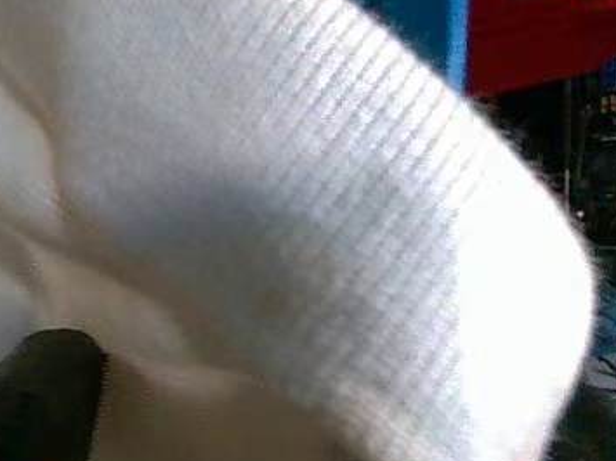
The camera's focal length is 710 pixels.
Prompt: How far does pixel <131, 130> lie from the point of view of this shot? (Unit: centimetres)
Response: Somewhere near 6.1 centimetres.

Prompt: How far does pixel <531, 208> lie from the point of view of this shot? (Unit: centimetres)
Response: Somewhere near 7.2 centimetres.

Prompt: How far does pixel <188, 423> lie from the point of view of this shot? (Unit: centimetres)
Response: Somewhere near 7.6 centimetres.

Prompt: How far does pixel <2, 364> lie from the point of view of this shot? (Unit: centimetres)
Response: Somewhere near 7.6 centimetres.

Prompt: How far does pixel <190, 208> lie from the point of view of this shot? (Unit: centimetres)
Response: Somewhere near 6.0 centimetres.

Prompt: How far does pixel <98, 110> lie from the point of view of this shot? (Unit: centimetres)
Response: Somewhere near 6.1 centimetres.

